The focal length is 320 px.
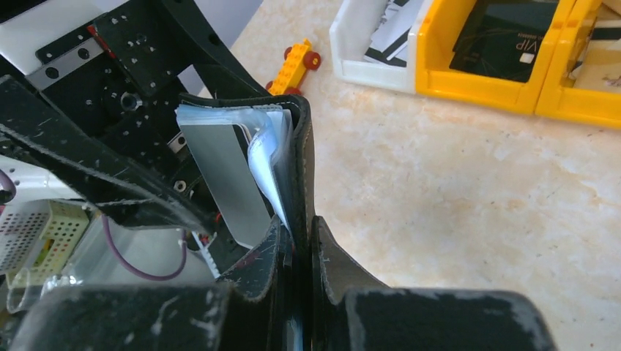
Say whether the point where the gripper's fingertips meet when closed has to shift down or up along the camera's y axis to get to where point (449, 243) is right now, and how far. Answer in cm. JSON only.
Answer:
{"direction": "down", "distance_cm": 4.9}

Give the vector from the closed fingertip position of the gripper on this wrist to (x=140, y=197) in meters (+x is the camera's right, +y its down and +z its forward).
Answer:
(-0.094, -0.009, 0.032)

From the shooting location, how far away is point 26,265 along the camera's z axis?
27.89 inches

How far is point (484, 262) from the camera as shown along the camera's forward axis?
0.307m

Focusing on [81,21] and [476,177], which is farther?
[476,177]

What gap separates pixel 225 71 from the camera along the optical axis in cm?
20.4

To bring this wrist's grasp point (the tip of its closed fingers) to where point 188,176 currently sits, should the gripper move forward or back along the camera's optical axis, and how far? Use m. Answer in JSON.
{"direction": "forward", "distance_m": 0.072}

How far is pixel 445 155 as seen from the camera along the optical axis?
356 mm

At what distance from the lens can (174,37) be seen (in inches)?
8.04

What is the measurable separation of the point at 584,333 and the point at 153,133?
368mm

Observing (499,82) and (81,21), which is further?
(499,82)

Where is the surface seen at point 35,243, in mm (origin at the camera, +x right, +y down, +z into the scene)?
(-619, 147, 703)

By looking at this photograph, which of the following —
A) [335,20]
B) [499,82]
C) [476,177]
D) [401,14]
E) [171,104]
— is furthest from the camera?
[401,14]

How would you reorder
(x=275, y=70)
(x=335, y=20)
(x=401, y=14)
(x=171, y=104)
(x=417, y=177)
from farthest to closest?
1. (x=275, y=70)
2. (x=401, y=14)
3. (x=335, y=20)
4. (x=417, y=177)
5. (x=171, y=104)

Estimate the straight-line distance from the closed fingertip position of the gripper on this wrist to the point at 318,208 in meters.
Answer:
0.281

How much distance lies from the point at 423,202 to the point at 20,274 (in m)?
0.870

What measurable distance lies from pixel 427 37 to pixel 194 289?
356 millimetres

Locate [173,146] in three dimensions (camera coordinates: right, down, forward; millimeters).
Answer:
(-97, -22, 224)

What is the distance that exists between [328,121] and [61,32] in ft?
1.089

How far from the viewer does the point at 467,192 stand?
33.3 cm

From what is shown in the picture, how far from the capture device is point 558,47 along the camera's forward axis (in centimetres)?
25.5

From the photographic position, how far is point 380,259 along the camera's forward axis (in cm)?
36.4

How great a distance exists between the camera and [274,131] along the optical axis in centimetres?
12.2

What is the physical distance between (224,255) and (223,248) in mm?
11

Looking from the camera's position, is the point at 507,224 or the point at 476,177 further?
the point at 476,177

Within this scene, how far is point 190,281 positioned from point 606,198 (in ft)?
1.775

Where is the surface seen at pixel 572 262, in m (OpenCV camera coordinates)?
(0.227, 0.074, 0.272)
